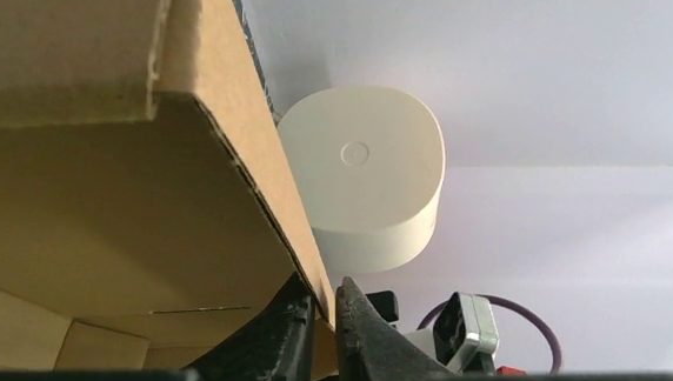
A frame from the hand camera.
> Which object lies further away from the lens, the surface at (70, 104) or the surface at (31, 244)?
the surface at (31, 244)
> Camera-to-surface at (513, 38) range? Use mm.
approx. 698 mm
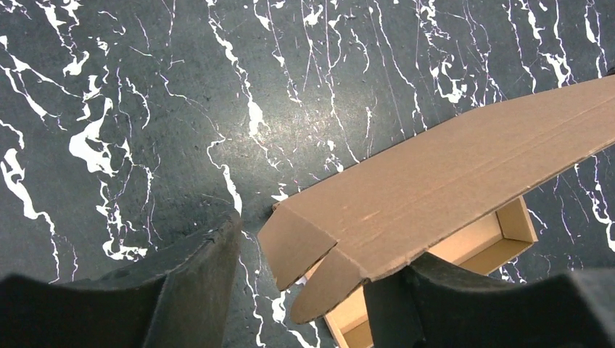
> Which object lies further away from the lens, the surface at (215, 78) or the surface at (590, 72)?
the surface at (590, 72)
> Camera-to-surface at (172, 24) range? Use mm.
approx. 245 mm
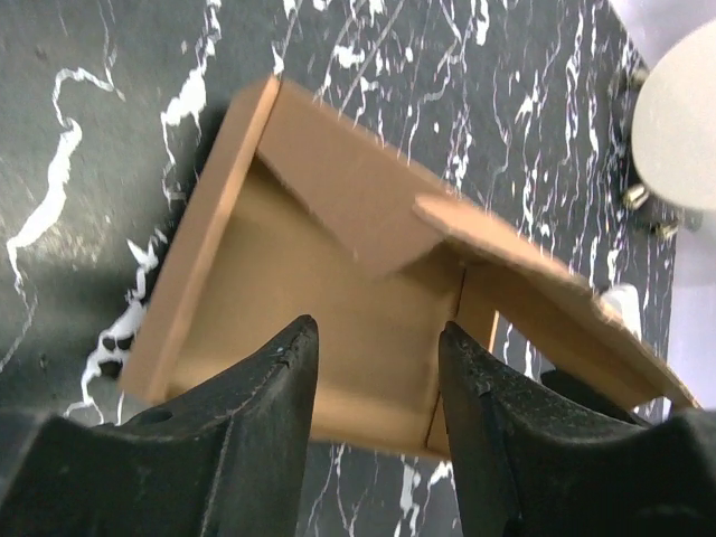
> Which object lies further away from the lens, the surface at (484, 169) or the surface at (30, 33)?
the surface at (484, 169)
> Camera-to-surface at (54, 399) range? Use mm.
approx. 177 mm
